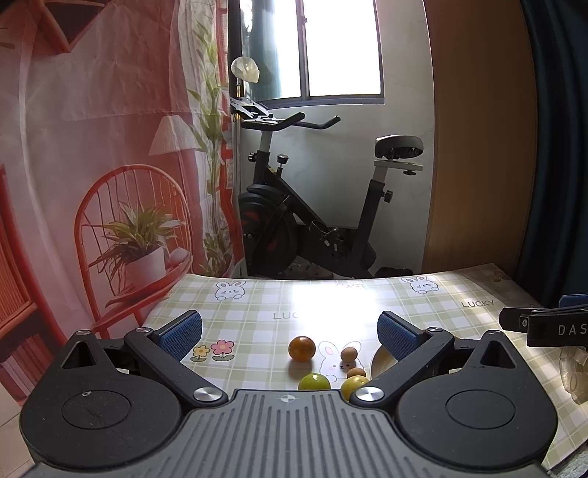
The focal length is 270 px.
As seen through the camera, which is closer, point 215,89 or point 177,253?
point 177,253

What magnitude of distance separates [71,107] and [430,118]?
142.1 cm

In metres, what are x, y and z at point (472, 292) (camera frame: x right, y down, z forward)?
(0.437, 0.105, 0.542)

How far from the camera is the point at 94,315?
544 millimetres

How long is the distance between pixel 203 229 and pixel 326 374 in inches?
30.06

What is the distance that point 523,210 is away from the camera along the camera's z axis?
0.56m

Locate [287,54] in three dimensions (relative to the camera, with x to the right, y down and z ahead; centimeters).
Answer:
(-0.2, -121.9, 142.7)

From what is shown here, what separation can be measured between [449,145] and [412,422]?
2.524ft

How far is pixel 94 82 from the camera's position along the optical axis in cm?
45.7

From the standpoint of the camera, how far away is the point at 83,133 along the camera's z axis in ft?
1.52

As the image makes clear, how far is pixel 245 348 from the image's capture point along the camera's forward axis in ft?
1.50

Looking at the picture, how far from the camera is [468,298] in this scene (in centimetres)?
52.3

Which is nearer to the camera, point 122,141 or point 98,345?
point 98,345

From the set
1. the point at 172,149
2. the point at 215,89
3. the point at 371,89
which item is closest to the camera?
the point at 172,149

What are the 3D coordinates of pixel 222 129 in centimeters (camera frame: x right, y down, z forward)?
(-28.3, -51.0, 108.9)

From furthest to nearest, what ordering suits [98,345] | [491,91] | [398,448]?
[491,91], [98,345], [398,448]

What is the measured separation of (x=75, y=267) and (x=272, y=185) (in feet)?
3.31

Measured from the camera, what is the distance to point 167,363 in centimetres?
7.3

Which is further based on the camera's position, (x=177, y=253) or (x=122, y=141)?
(x=177, y=253)

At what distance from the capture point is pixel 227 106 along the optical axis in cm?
110.5

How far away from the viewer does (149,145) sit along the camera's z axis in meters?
0.67

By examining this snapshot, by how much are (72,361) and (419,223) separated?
60.47 inches

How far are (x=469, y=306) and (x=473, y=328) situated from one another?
0.253 ft
